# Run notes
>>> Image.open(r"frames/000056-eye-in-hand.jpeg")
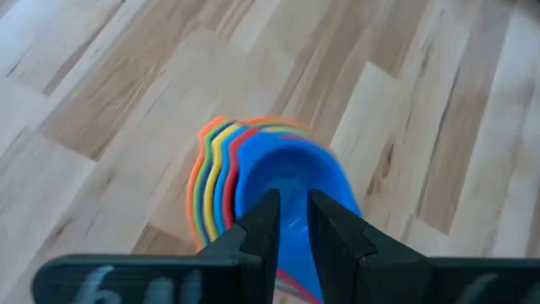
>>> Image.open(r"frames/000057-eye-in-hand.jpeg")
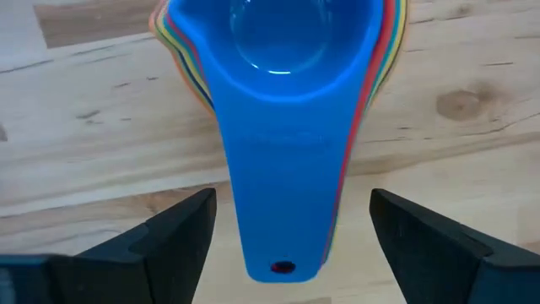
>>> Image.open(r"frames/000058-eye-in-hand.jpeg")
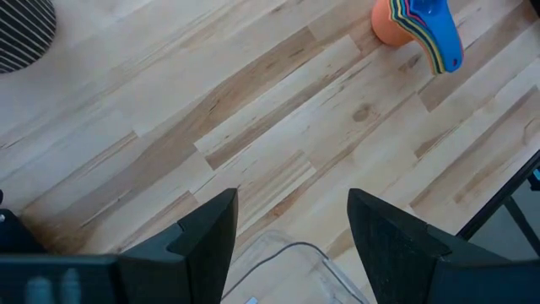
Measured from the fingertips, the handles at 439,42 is 36.9 centimeters away.
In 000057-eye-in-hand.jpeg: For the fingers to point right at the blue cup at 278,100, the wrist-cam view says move up.
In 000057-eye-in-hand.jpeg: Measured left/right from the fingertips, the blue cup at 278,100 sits 0.8 centimeters left.
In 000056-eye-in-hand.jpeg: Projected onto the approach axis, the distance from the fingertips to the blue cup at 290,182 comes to 2.5 centimeters.
